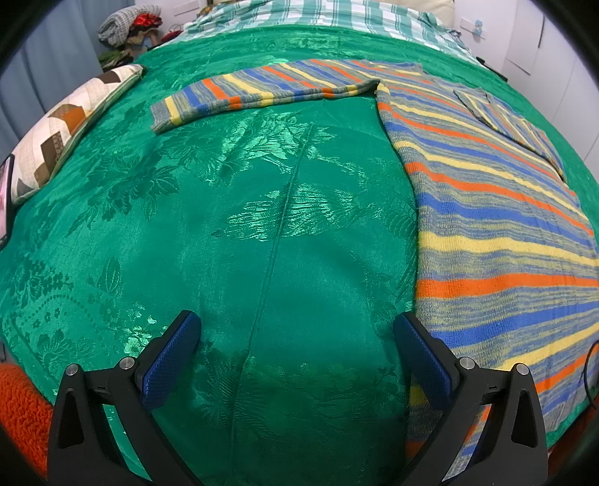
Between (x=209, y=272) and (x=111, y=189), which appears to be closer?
(x=209, y=272)

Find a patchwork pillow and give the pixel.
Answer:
(67, 123)

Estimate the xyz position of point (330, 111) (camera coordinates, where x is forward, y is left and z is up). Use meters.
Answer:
(0.171, -0.029, 0.116)

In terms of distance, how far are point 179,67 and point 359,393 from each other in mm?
533

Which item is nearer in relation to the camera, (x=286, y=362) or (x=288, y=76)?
(x=286, y=362)

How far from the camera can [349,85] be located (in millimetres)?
189

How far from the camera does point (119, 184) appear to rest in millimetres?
138

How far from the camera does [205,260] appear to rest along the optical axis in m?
0.104

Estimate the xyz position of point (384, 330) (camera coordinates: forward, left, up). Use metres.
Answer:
(0.088, -0.037, -0.035)

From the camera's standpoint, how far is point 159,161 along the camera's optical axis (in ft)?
0.479

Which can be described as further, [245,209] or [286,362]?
[245,209]

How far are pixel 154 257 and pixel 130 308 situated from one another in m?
0.030

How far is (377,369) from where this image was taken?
8.1 cm

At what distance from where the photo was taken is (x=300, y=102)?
0.591 feet

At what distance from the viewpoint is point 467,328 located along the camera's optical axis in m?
0.084

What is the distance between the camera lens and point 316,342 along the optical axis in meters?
0.086

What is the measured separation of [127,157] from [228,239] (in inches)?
6.05

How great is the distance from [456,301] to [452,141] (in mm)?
154
